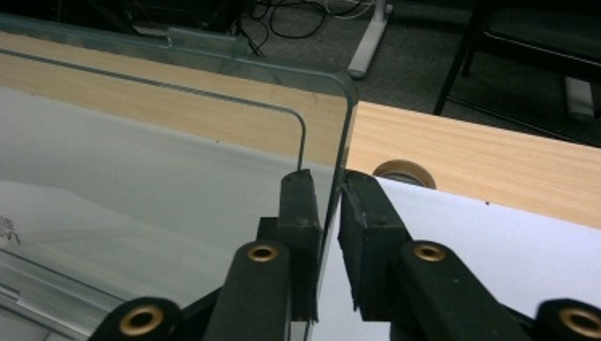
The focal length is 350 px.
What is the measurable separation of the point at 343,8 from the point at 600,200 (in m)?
1.534

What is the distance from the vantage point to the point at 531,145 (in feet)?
0.951

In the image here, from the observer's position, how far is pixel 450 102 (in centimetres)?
120.8

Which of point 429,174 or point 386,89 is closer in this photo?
point 429,174

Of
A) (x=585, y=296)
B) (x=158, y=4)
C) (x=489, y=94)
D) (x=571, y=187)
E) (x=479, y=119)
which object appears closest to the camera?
(x=585, y=296)

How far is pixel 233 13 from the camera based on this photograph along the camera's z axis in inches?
59.37

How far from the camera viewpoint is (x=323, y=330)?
0.617 ft

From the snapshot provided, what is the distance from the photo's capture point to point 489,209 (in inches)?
8.84

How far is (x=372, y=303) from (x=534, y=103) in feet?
4.529

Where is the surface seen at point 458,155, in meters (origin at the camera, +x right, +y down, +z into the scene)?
(0.130, -0.012, 0.287)

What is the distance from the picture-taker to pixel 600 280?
0.643ft

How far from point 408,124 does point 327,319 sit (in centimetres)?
18.9

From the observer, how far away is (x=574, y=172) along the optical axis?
0.889 ft

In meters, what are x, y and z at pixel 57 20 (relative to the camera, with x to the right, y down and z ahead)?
(-0.820, -0.506, 1.165)

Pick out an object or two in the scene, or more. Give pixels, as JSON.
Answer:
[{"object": "lid", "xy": [119, 169]}]

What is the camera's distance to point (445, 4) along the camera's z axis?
5.195 ft

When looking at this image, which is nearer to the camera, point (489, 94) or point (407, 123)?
point (407, 123)

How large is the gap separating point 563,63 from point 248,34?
1153 mm
